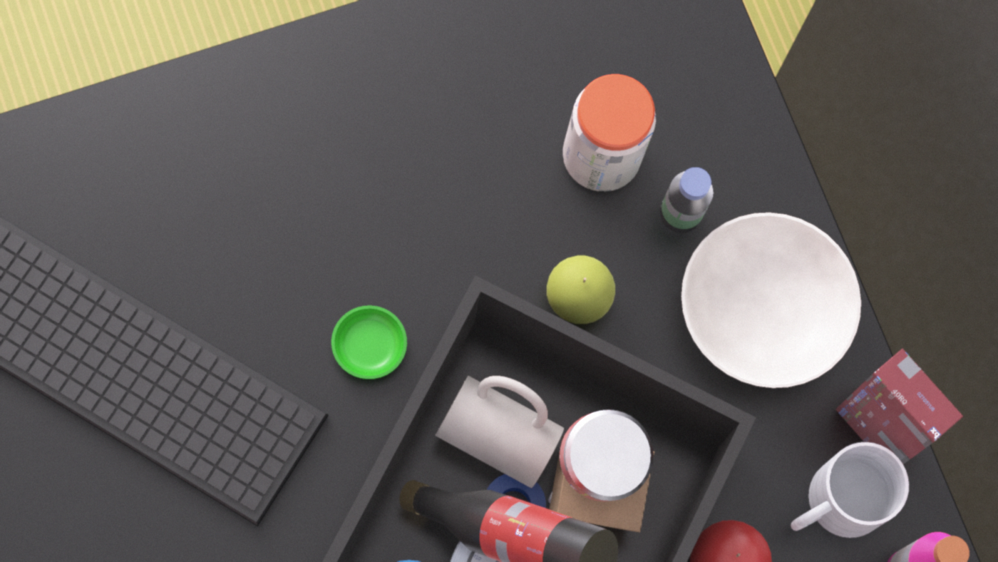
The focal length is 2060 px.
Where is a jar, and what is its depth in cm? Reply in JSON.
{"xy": [609, 133], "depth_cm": 201.1}
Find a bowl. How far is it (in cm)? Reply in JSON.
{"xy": [368, 341], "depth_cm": 207.7}
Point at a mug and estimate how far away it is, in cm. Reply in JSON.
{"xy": [856, 491], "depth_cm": 206.6}
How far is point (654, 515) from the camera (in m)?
2.05
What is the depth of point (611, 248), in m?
2.12
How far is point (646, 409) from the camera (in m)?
2.08
